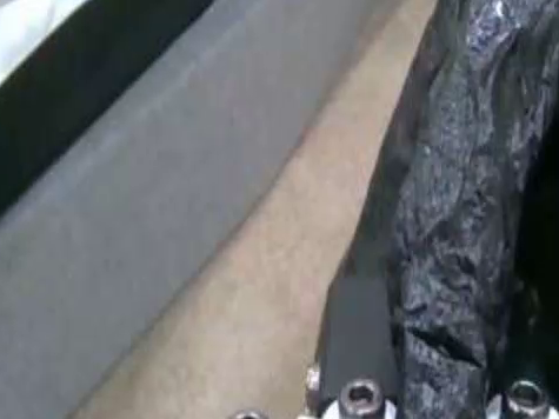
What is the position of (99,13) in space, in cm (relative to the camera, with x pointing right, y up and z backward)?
(-13.8, 11.5, -48.3)

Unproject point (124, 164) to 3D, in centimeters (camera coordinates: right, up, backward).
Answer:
(-13.4, 2.9, -53.6)

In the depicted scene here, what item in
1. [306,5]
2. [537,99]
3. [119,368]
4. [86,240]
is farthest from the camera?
[306,5]

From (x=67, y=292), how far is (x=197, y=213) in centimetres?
15.1

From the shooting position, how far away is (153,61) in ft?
1.84

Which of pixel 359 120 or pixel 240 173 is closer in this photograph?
pixel 240 173

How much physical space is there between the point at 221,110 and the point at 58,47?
19.9 centimetres

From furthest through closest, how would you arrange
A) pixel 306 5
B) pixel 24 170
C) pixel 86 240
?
pixel 306 5 > pixel 86 240 > pixel 24 170

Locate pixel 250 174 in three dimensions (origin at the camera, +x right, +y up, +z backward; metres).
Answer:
(-0.032, 0.030, -0.689)

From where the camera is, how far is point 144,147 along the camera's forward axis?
0.55 meters

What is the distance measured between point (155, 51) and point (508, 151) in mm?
488

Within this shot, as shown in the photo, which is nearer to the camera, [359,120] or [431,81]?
[431,81]

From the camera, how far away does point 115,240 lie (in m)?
0.55

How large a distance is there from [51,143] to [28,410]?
0.603 ft

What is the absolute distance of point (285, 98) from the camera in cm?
72.2

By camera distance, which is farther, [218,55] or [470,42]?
[218,55]

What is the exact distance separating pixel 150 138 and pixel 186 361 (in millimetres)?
171

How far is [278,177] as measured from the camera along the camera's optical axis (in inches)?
29.10

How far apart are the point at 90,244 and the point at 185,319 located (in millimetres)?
135

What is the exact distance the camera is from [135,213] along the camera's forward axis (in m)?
0.56

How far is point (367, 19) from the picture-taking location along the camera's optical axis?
3.039 feet

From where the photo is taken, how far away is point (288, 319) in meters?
0.61

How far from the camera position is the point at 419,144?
11.0cm
